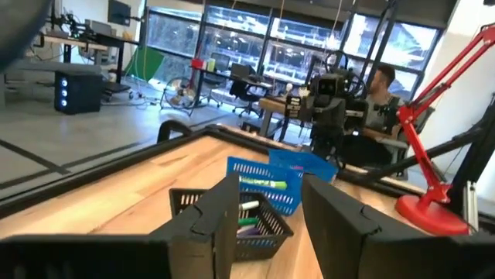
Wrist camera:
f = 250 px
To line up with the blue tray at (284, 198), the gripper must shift right.
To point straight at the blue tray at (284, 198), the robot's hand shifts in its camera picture down.
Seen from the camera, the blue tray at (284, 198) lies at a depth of 45.3 cm.
